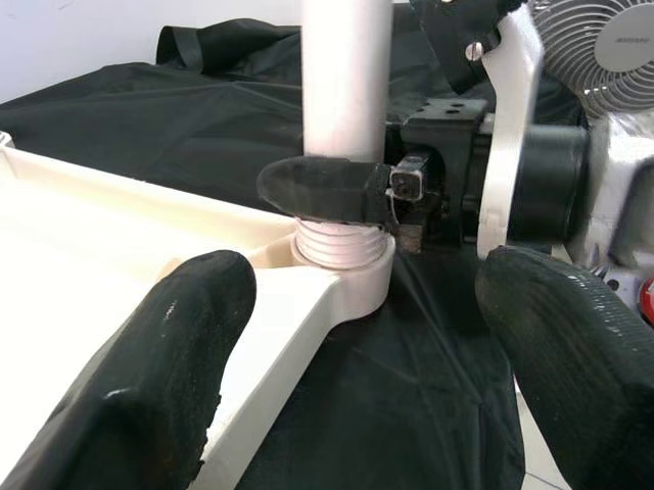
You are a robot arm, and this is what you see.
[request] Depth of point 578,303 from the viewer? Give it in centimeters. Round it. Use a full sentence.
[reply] Point 578,303 appears at a camera distance of 7cm.
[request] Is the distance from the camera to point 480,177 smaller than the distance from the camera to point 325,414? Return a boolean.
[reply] true
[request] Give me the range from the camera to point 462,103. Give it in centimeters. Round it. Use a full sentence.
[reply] Point 462,103 sits 15cm from the camera.
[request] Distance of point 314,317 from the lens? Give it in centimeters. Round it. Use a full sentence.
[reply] Point 314,317 appears at a camera distance of 18cm.
